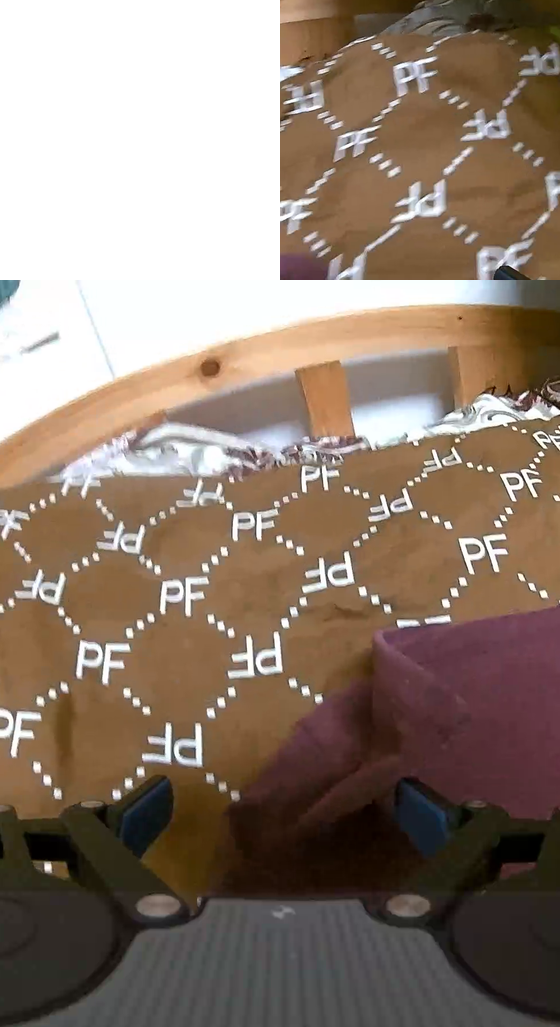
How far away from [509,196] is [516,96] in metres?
0.078

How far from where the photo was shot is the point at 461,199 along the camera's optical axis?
227 millimetres

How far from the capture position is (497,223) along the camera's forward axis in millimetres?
211

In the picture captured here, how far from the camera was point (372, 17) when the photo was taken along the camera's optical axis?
1.558 feet

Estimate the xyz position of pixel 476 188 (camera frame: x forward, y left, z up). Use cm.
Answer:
(23.0, -3.8, -3.2)

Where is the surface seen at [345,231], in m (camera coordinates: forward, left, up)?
(0.225, 0.051, -0.063)

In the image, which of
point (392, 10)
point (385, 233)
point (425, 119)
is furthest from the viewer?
point (392, 10)

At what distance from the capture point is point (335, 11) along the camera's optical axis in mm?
456

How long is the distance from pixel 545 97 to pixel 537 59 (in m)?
0.030

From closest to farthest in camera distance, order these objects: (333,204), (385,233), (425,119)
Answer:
1. (385,233)
2. (333,204)
3. (425,119)

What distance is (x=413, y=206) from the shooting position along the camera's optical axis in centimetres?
23.0

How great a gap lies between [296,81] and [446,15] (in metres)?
0.171

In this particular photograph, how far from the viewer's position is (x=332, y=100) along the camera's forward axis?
29.0cm

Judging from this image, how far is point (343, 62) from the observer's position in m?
0.293

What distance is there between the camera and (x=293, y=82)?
0.312 m

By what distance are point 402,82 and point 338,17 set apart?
0.245m

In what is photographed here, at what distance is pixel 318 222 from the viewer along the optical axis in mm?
234

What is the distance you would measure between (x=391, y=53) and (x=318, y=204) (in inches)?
5.49

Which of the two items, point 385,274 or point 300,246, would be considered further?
point 300,246

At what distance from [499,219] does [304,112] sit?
0.188m

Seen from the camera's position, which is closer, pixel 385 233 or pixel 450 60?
pixel 385 233

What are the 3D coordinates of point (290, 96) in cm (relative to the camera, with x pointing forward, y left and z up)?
(30.0, 11.8, 4.2)

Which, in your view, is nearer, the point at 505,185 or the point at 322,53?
the point at 505,185
